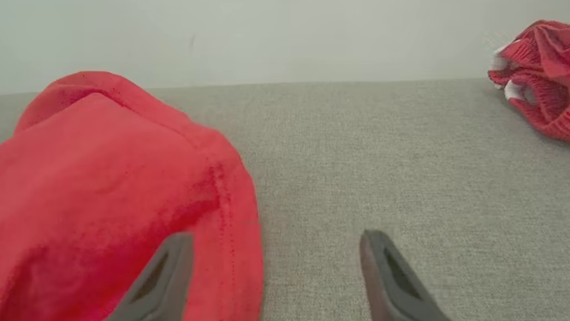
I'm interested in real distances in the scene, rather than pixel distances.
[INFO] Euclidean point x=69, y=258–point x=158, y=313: 3.9 inches
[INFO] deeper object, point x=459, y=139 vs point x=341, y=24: point x=341, y=24
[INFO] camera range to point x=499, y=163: 10.2 inches
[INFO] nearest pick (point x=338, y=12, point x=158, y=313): point x=158, y=313
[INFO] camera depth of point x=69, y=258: 6.4 inches
